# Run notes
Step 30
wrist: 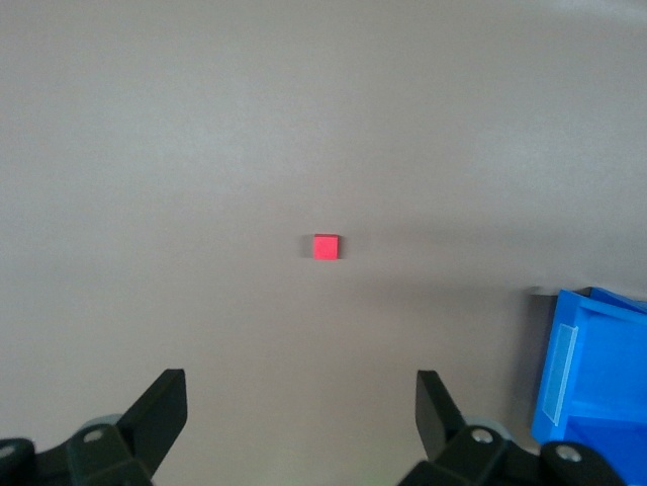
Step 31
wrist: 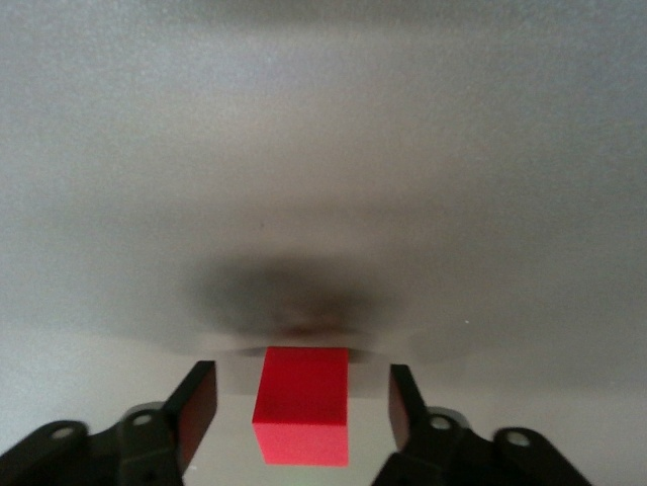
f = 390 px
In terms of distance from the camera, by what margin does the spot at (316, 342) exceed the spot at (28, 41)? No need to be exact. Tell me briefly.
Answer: Something like 3 in.
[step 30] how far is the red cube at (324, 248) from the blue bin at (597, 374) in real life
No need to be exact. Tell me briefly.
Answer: Around 19 in.
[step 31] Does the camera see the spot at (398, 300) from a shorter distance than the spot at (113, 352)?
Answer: Yes.
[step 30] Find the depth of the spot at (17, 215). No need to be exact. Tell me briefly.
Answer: 25 in or so.
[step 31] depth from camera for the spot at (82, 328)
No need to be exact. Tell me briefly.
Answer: Looks like 6 in.
